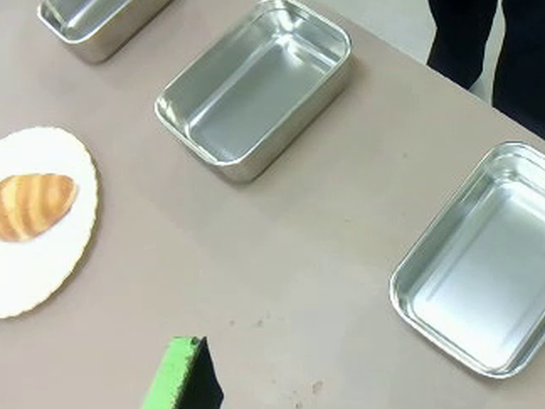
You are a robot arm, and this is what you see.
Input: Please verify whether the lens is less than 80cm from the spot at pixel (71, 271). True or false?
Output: True
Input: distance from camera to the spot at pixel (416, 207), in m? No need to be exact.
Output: 0.54m
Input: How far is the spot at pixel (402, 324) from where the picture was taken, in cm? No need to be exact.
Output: 50cm
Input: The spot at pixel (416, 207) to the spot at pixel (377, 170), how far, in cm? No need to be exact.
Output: 5cm
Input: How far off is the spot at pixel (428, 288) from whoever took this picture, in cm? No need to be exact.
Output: 51cm
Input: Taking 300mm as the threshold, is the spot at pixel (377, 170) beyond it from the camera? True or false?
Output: True
